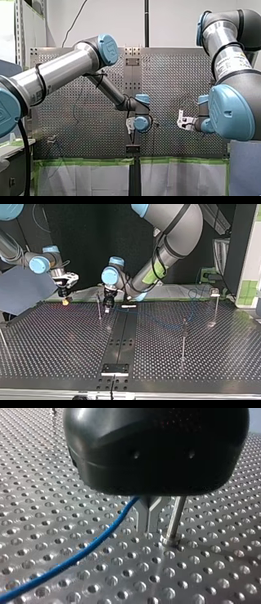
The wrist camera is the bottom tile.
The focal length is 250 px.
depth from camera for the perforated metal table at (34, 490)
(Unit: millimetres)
The camera is 265 millimetres from the perforated metal table at (34, 490).
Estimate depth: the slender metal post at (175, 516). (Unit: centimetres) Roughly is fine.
20 centimetres, roughly.
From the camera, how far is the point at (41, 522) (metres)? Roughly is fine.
Its depth is about 0.22 metres.
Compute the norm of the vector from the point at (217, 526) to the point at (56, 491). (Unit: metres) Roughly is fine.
~0.17 metres
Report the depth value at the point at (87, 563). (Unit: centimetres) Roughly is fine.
Maybe 18 centimetres.
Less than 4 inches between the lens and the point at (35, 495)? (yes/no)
No
